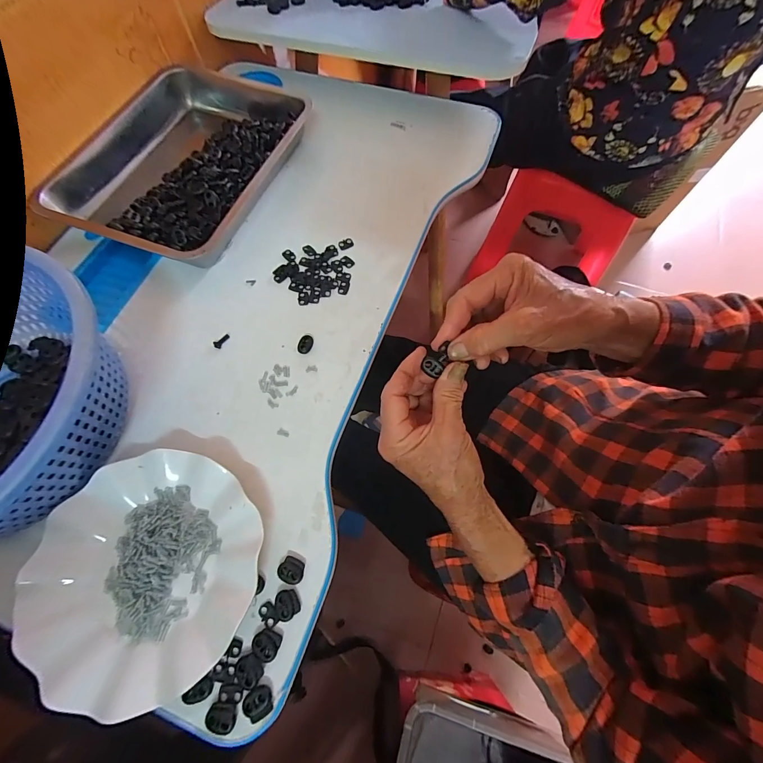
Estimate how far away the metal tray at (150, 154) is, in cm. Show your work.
Edges: (36, 209), (306, 103)
True size ≈ 38.6 cm
Apparent size = √((306 - 36)² + (209 - 103)²) = 290 px
Focal length ≈ 350 px
Depth = focal length · true size / apparent size = 350 · 38.6 / 290 = 46.6 cm
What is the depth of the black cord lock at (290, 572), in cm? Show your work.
Edges: (298, 557), (285, 583)
True size ≈ 2.4 cm
Apparent size = √((298 - 285)² + (583 - 557)²) = 29 px
Depth = focal length · true size / apparent size = 350 · 2.4 / 29 = 29.0 cm
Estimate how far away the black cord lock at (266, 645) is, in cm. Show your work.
Edges: (273, 630), (258, 658)
True size ≈ 2.5 cm
Apparent size = √((273 - 258)² + (658 - 630)²) = 32 px
Depth = focal length · true size / apparent size = 350 · 2.5 / 32 = 27.3 cm
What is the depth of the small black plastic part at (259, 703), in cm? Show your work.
Edges: (244, 715), (272, 690)
True size ≈ 2.7 cm
Apparent size = √((272 - 244)² + (715 - 690)²) = 38 px
Depth = focal length · true size / apparent size = 350 · 2.7 / 38 = 24.9 cm
